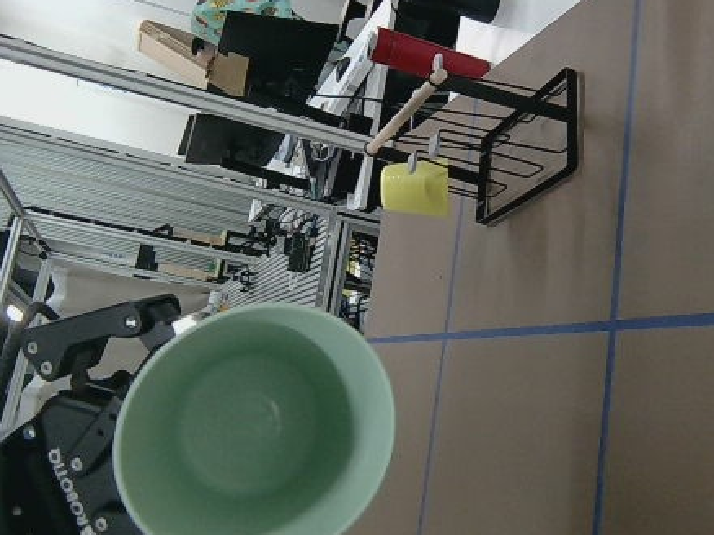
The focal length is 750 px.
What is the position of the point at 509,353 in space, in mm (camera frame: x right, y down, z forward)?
(181, 101, 887)

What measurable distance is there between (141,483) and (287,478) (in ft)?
0.21

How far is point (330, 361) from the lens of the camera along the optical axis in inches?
10.49

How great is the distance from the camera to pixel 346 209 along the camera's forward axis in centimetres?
209.8

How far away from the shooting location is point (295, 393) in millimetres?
290

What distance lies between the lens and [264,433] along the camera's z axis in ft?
0.95

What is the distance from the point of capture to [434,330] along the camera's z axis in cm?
112.8

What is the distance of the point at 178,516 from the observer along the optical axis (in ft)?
0.82

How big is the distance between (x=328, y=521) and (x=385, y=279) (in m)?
1.16

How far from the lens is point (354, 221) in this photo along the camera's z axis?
209.0 centimetres

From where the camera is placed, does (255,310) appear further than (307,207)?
No

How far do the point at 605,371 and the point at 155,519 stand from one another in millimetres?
546

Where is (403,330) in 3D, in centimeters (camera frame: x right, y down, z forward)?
(7.8, 10.4, 125.5)

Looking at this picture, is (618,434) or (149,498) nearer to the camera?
(149,498)

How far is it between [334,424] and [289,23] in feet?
6.55

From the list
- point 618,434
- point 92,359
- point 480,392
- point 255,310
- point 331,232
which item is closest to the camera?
point 255,310

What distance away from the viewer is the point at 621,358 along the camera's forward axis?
0.67 m

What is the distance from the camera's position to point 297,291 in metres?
2.28

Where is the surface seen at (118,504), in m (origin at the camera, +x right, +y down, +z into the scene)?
(-0.098, 0.098, 0.325)

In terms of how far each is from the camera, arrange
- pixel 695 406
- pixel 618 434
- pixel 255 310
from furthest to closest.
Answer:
1. pixel 618 434
2. pixel 695 406
3. pixel 255 310

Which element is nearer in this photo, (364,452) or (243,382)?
(364,452)

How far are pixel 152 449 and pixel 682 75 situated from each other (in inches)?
23.29

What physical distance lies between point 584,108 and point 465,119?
360 mm
